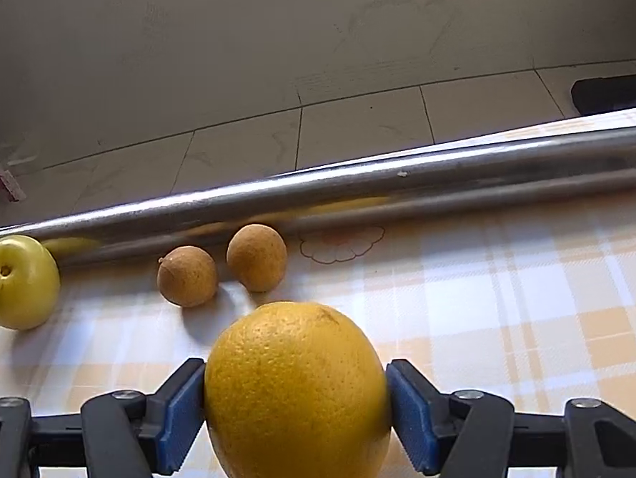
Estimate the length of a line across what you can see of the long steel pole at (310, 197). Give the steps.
Physical span ≈ 2.7 cm
Opposite edges: (307, 169), (315, 229)
Span in the image = √((315 − 307)² + (229 − 169)²) = 61 px
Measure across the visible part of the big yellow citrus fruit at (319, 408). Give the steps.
Physical span ≈ 4.2 cm
Opposite edges: (205, 408), (389, 408)
Span in the image = 389 − 205 = 184 px
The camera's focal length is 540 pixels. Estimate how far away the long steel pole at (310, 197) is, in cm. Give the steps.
Distance from the camera = focal length × physical span / span in the image = 540 × 2.7 / 61 = 23.9 cm
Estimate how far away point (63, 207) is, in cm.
131.6
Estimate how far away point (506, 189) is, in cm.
21.5
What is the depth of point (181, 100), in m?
1.326
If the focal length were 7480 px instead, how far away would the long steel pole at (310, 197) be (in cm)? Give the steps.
Distance from the camera = focal length × physical span / span in the image = 7480 × 2.7 / 61 = 331.1 cm
